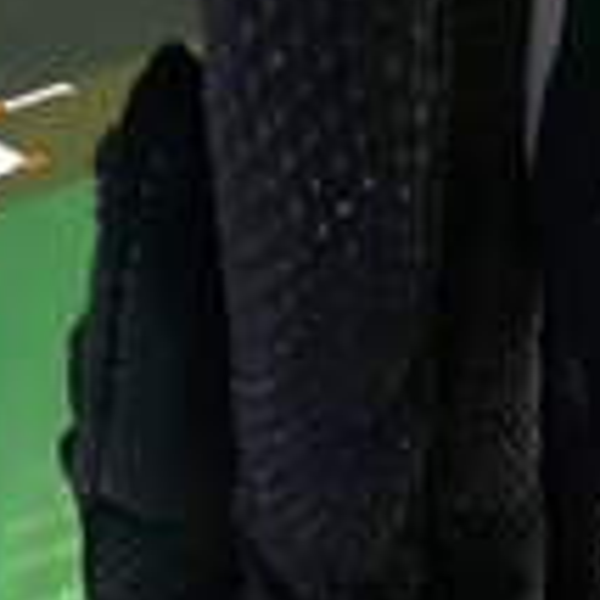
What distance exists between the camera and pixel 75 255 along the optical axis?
4.070 ft

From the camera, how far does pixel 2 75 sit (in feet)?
0.715

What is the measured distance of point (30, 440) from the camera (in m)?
1.241

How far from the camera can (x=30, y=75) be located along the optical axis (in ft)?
0.736

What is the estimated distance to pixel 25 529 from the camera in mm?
1238

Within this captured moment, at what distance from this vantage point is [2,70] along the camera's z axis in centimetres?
21.3

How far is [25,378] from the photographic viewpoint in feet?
4.074
